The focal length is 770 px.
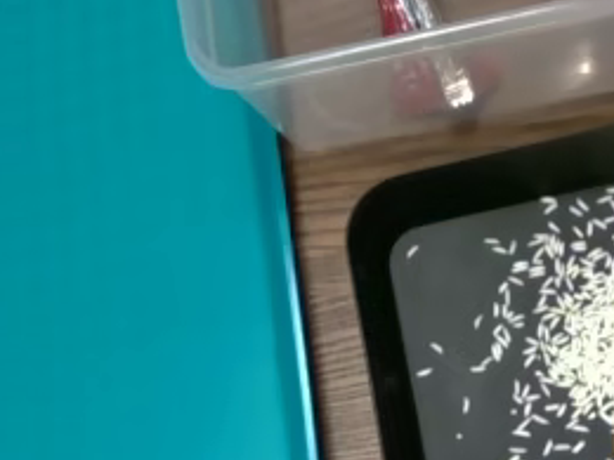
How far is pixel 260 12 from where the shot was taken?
14.68 inches

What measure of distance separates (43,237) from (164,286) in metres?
0.074

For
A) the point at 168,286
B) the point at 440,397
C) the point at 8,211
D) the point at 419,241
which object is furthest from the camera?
the point at 8,211

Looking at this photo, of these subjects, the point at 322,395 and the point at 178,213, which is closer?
the point at 322,395

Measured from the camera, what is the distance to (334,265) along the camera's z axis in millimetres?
343

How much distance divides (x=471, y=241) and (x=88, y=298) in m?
0.182

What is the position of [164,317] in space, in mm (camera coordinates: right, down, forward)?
(-66, 41, 354)

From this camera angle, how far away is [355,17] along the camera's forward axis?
1.225ft

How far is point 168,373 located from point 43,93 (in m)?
0.170

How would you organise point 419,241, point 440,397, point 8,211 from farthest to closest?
point 8,211, point 419,241, point 440,397

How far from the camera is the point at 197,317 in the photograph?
350 millimetres

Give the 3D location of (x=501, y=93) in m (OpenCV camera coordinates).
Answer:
(0.078, -0.054, 0.309)

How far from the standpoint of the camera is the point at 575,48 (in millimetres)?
271

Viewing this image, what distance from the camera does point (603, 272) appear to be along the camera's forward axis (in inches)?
12.13

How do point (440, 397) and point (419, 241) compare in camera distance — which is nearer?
point (440, 397)

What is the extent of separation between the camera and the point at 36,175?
396 mm

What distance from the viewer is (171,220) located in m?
0.368

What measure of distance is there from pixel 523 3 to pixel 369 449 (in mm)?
210

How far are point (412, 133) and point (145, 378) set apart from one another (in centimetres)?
16.5

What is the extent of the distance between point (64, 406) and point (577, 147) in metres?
0.253

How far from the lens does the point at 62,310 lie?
0.370 m

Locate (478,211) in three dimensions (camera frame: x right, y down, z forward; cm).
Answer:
(7.3, -0.8, 32.8)
